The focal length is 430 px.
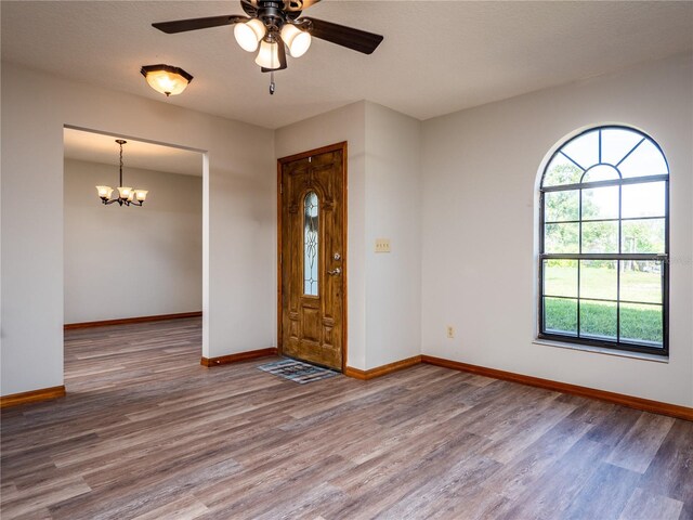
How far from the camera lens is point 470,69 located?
3422 millimetres

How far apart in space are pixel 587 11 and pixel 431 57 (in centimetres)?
103

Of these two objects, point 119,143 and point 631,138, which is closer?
point 631,138

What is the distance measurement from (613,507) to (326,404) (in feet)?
6.53

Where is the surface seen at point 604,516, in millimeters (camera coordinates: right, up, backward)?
(1201, -1191, -1979)

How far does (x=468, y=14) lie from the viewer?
8.59 feet

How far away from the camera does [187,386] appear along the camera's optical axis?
3883mm

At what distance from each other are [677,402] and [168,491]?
3.50 metres

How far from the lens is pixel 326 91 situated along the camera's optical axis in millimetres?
3881

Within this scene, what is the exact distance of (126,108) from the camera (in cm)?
395

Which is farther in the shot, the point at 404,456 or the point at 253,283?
the point at 253,283

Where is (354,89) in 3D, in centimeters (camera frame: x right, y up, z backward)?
(7, 153, -383)

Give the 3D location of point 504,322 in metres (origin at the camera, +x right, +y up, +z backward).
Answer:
(1.52, -0.60, -4.11)

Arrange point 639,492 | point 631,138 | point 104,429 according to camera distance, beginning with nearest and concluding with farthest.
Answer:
1. point 639,492
2. point 104,429
3. point 631,138

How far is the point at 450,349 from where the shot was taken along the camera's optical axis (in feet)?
14.8

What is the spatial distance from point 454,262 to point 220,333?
263 centimetres

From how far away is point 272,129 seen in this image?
509 cm

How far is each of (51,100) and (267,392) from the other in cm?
305

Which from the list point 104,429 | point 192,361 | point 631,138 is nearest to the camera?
point 104,429

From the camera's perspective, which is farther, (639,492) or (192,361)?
(192,361)

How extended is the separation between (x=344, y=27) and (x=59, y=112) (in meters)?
2.79

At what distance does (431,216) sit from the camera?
184 inches

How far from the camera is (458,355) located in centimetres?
445
